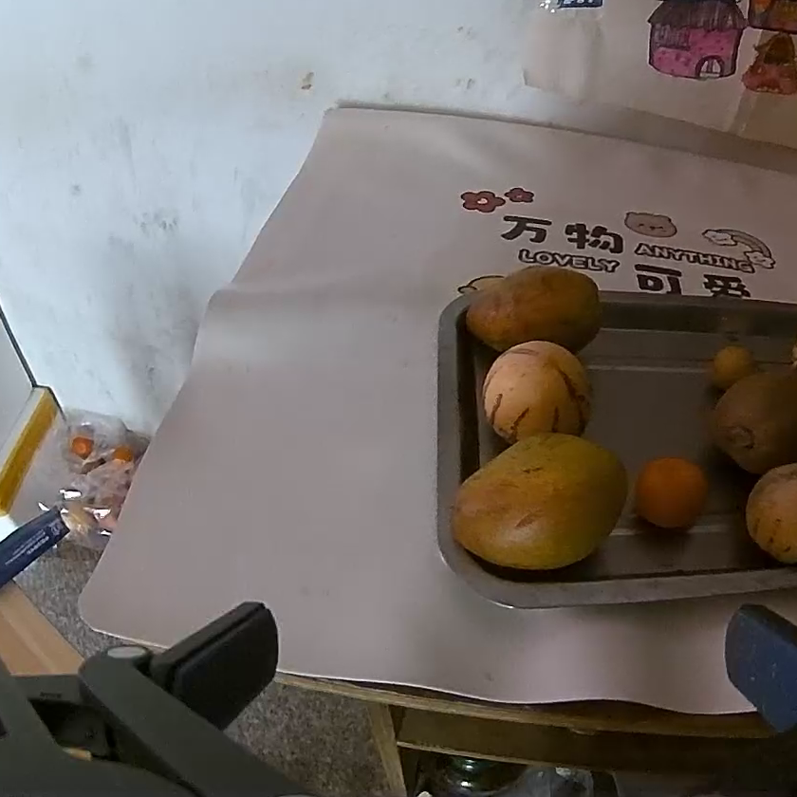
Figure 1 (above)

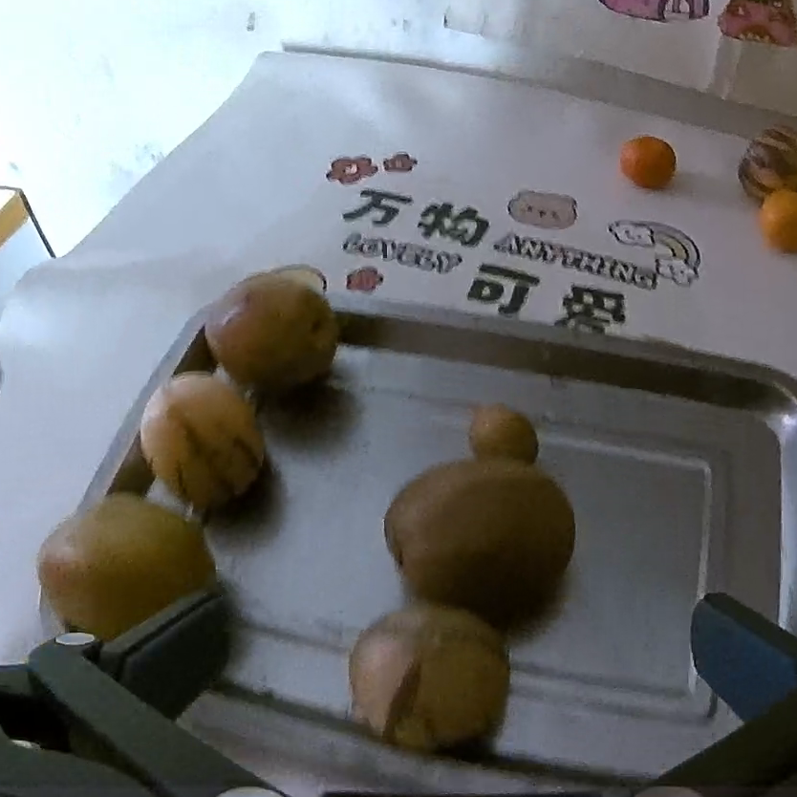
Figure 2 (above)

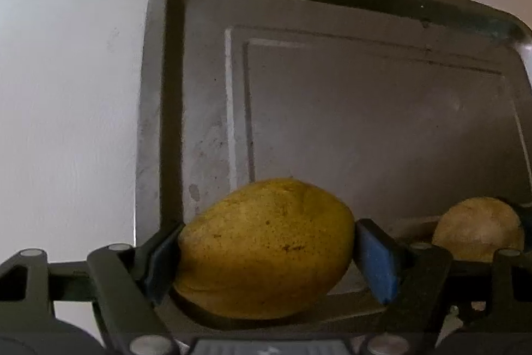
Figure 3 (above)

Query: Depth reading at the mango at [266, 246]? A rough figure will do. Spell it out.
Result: five inches
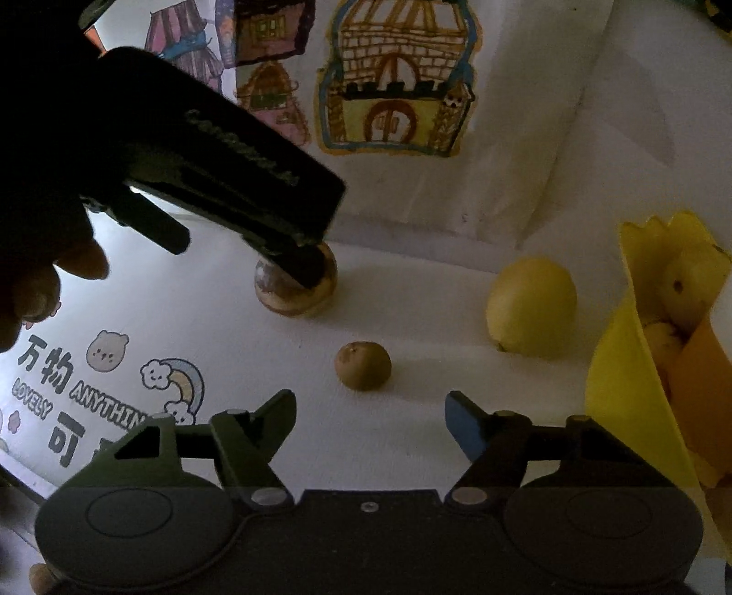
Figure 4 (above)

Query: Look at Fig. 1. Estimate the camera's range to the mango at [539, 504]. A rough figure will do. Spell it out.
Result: eleven inches
